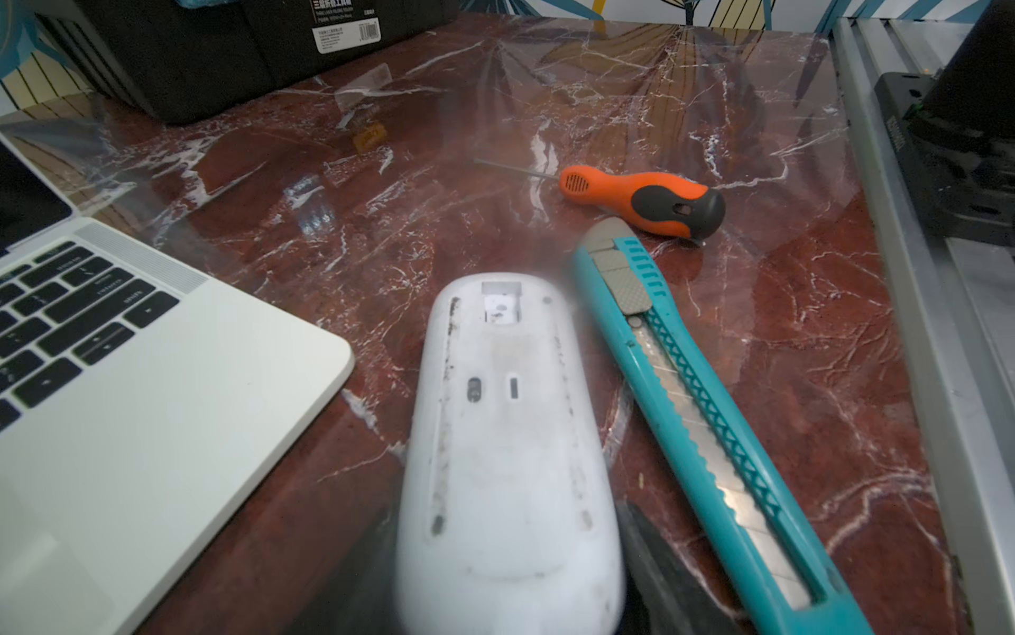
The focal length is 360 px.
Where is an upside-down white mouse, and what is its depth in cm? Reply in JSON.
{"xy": [506, 440], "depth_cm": 9.1}
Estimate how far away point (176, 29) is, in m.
0.275
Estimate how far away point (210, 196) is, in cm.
23.2
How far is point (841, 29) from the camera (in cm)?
38.9
